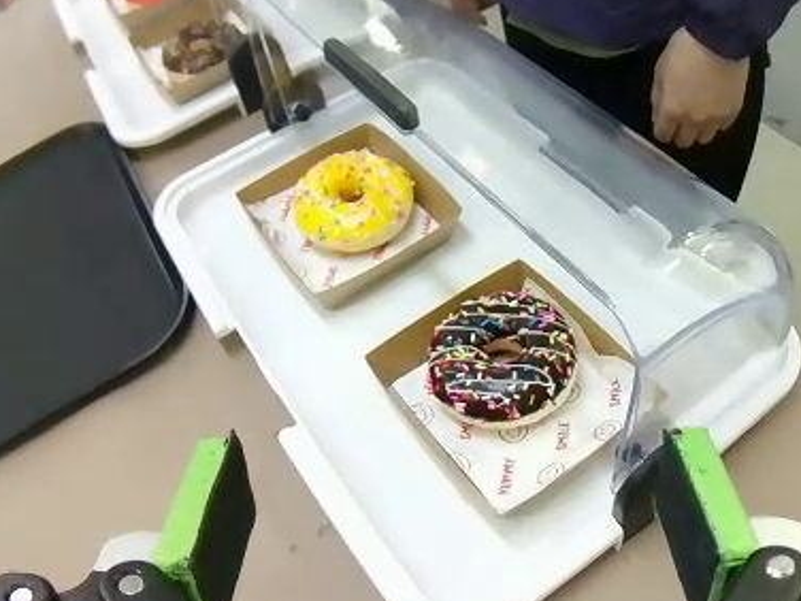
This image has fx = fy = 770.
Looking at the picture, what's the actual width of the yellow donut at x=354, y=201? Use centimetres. ~9.1cm
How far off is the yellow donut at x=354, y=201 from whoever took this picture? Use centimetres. ~60.7cm
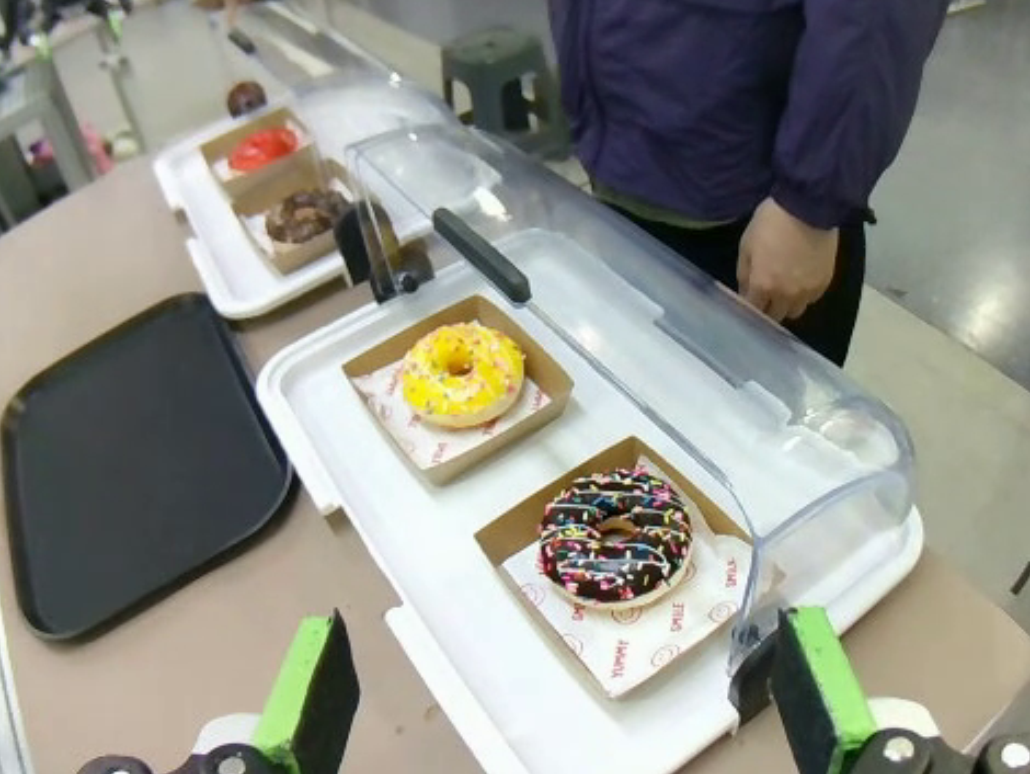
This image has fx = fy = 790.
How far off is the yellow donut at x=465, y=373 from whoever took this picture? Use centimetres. ~60.4cm
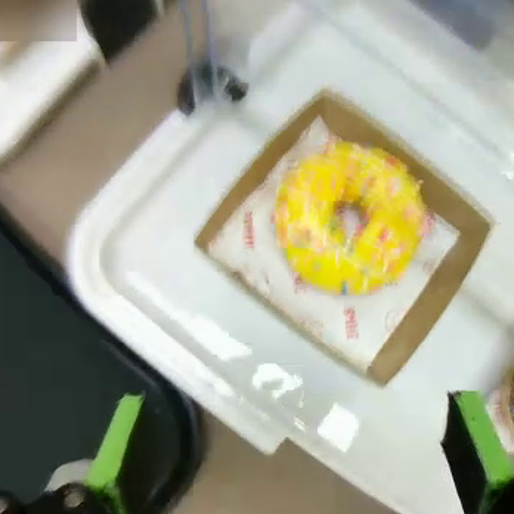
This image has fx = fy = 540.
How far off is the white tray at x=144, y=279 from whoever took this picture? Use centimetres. ~32.0cm
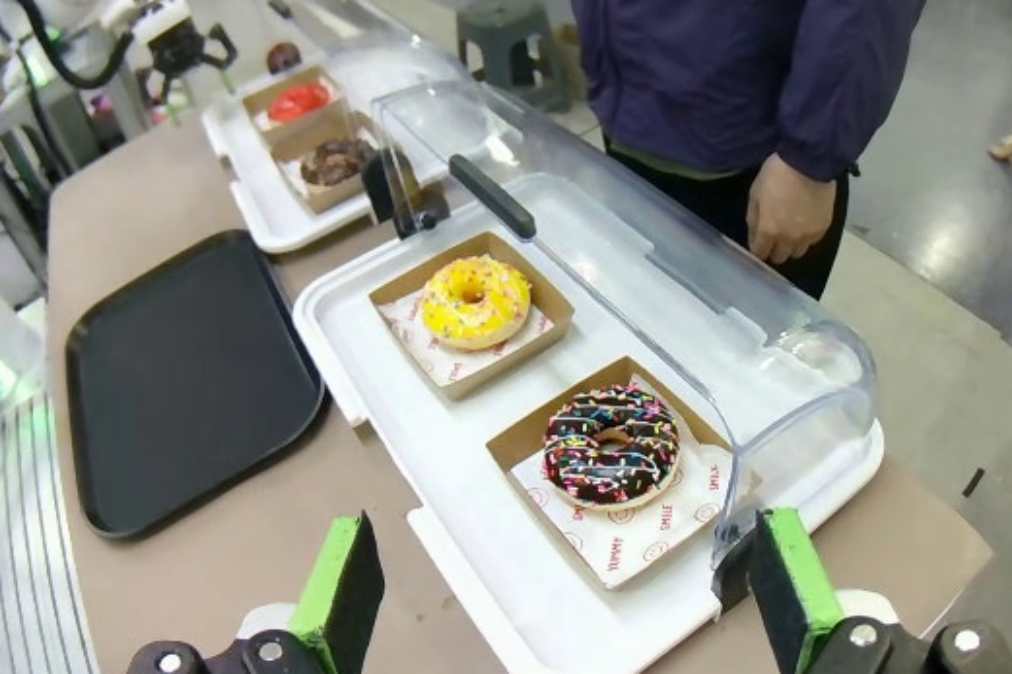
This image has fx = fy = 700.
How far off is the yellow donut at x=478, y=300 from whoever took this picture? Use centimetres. ~60.3cm
